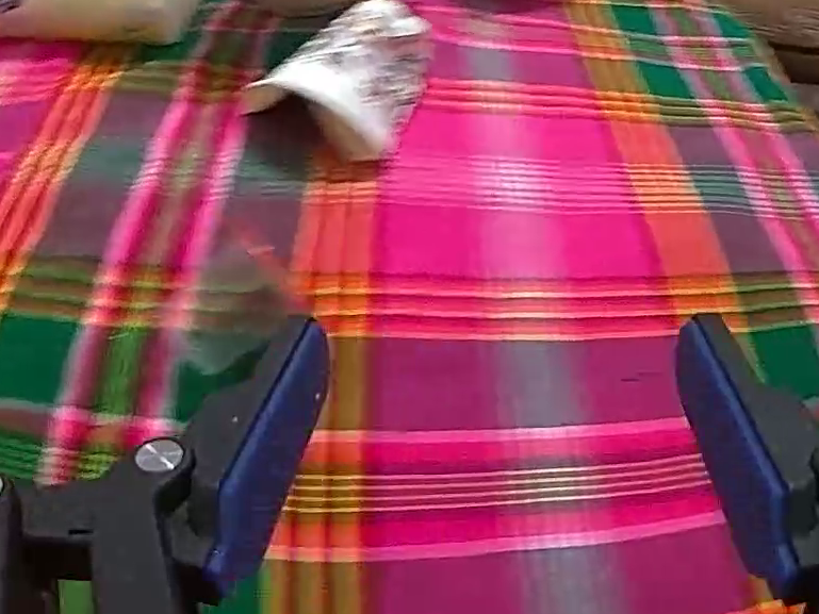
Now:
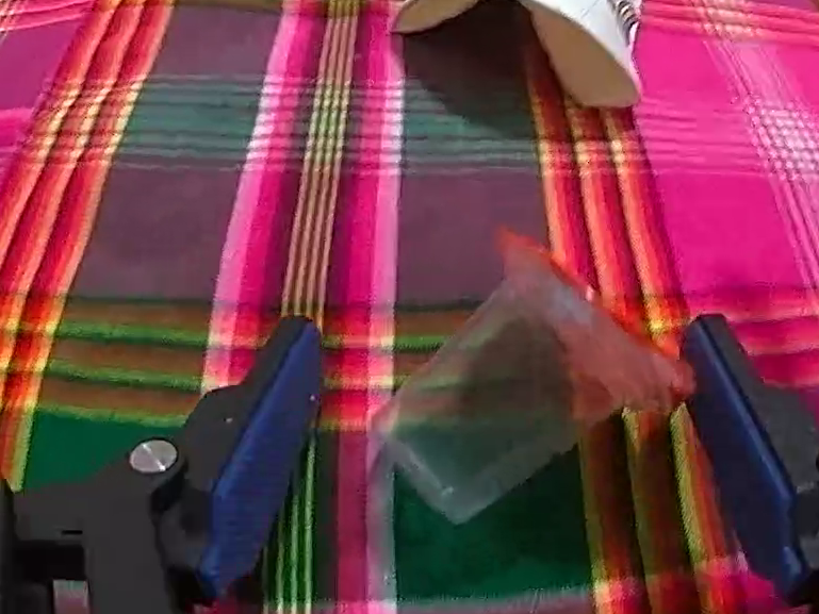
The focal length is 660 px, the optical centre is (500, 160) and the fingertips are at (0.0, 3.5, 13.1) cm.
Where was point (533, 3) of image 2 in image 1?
[310, 94]
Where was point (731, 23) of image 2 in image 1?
[497, 102]
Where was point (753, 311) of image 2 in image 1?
[434, 289]
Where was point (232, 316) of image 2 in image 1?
[111, 268]
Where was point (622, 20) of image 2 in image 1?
[384, 103]
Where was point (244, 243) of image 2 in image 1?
[124, 232]
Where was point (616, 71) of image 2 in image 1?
[361, 138]
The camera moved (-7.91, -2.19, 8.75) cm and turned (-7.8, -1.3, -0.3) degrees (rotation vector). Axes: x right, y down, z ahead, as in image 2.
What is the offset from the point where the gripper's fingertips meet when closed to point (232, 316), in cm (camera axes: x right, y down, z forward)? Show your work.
Same point in image 1: (111, 268)
Lens distortion: too large to triangulate
Depth by eye ≈ 12.4 cm
Right of the camera ≈ -5.5 cm
Down from the camera ≈ 3.2 cm
From the fingertips = (right, down, depth) - fingertips = (-5.5, 3.2, 12.4) - (0.0, 3.5, 13.1) = (-5.5, -0.3, -0.7) cm
Is that point where the fingertips would close? no
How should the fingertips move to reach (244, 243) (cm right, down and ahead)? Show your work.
Same point in image 1: (124, 232)
Lens distortion: too large to triangulate
Depth by eye ≈ 13.6 cm
Right of the camera ≈ -5.6 cm
Down from the camera ≈ 1.8 cm
From the fingertips = (right, down, depth) - fingertips = (-5.6, 1.8, 13.6) - (0.0, 3.5, 13.1) = (-5.6, -1.7, 0.5) cm
Is that point where the fingertips would close? no
